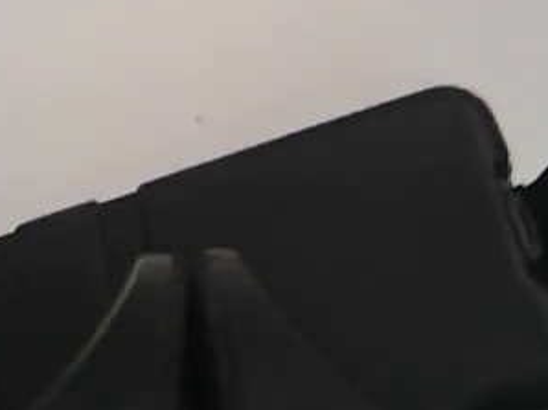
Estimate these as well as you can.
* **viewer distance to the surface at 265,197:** 246 mm
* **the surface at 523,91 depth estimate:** 294 mm
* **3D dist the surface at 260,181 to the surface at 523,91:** 99 mm
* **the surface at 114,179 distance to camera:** 309 mm
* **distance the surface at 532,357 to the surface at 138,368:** 156 mm
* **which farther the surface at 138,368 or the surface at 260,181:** the surface at 260,181
